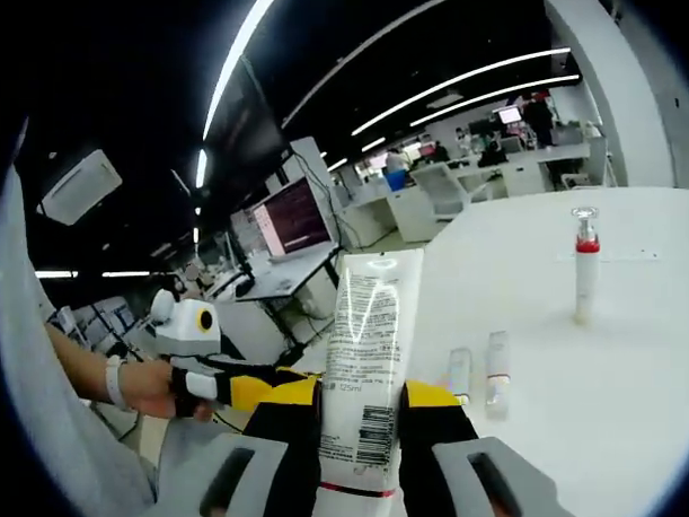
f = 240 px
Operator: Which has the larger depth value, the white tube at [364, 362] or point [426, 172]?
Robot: point [426, 172]
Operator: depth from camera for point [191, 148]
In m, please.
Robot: 2.58
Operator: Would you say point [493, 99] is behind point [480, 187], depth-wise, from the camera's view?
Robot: yes
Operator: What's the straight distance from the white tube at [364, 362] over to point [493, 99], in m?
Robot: 5.88
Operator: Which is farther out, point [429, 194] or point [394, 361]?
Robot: point [429, 194]
